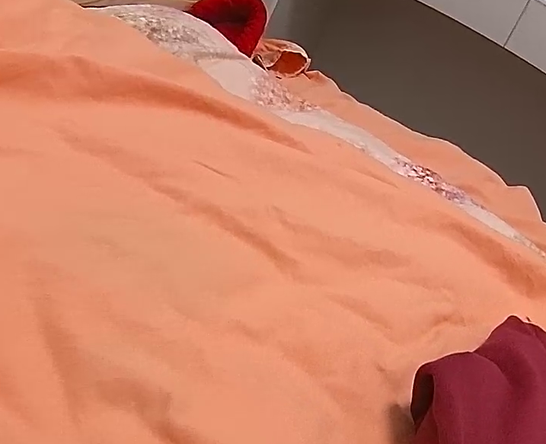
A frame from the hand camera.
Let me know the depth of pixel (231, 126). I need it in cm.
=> Roughly 47.2 centimetres
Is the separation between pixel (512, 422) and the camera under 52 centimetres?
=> Yes
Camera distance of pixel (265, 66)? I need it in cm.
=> Roughly 122.8 centimetres
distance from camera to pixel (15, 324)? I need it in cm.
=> Roughly 20.0 centimetres
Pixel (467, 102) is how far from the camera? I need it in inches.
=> Roughly 85.1 inches
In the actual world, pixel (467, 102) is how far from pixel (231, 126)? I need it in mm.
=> Roughly 1914 millimetres
